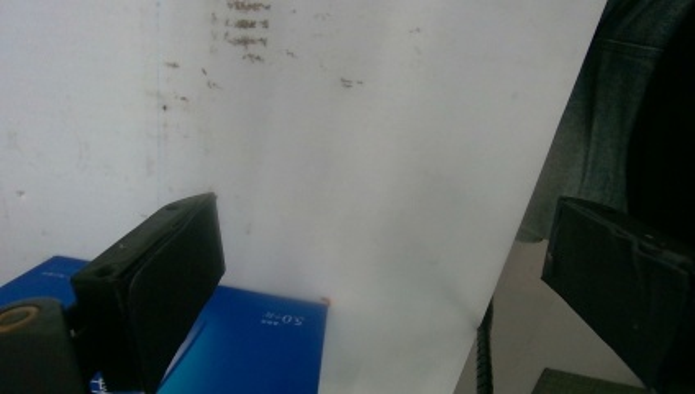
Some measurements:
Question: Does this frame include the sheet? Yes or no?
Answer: Yes.

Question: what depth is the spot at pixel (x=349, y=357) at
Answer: Approx. 34.3 cm.

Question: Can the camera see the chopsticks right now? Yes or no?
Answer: No.

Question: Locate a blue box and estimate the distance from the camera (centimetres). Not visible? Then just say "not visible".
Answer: (x=246, y=345), 25.8 cm

